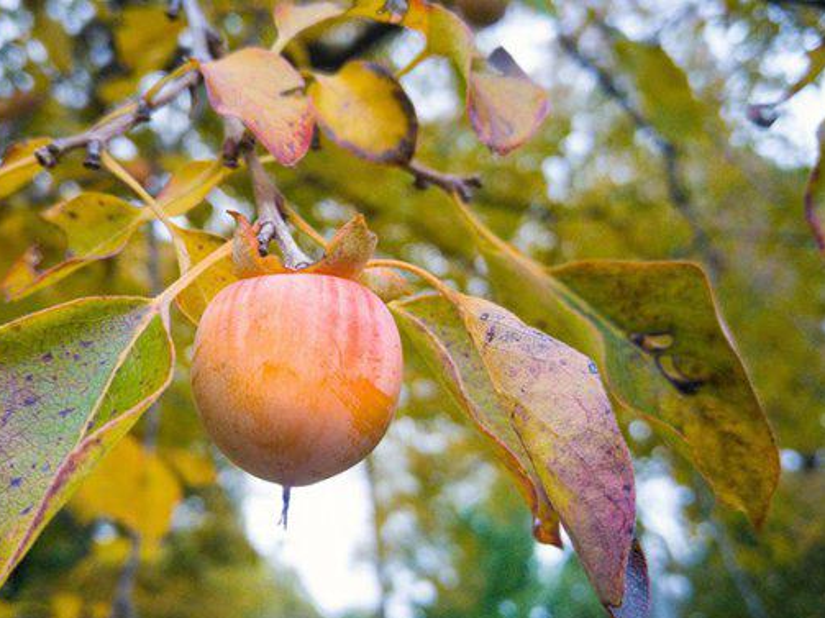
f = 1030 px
- Which is closest to the camera between the point at 760,441 and the persimmon fruit? Reply in plain English.
- The persimmon fruit, by the look of it.
- Give me the range from the camera to the leaf at pixel 563,435. Reply in plain English.
- I'd estimate 7.3 inches.
- Checking: how far is the persimmon calyx from my camera right now? Reply in plain English.
- Roughly 8.0 inches from the viewpoint.
